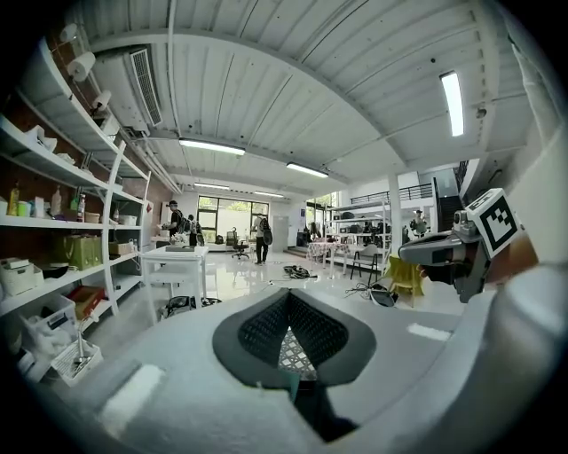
- point (293, 119) observed depth (m): 1.90
- point (201, 141) observed depth (m): 1.84
- point (248, 106) observed depth (m): 1.62
- point (346, 133) observed depth (m): 2.09
- point (311, 117) observed depth (m): 1.83
